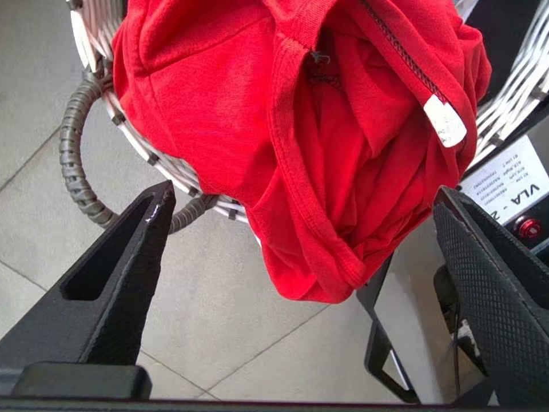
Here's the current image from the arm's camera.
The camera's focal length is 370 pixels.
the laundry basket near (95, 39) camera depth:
0.24 m
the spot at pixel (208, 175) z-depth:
0.22 m
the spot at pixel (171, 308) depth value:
0.74 m
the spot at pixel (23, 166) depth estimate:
0.58 m
